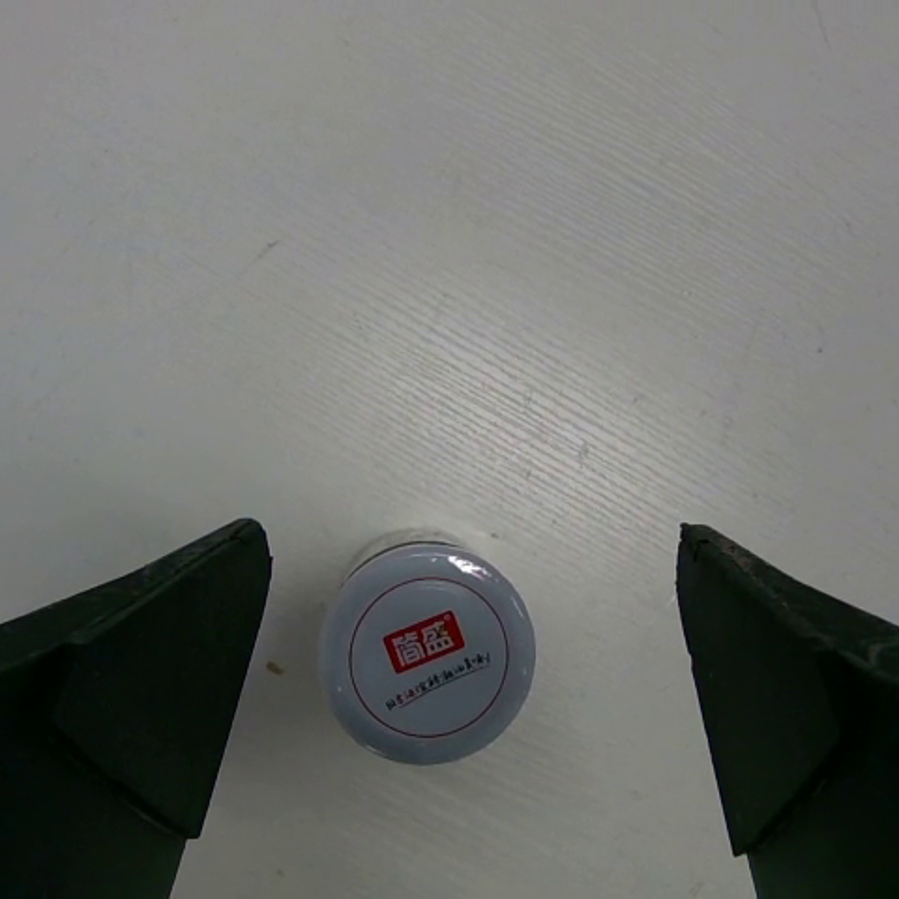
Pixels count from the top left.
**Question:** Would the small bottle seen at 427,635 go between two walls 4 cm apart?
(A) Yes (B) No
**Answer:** (B)

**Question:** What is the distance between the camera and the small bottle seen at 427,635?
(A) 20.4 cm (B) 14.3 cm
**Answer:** (A)

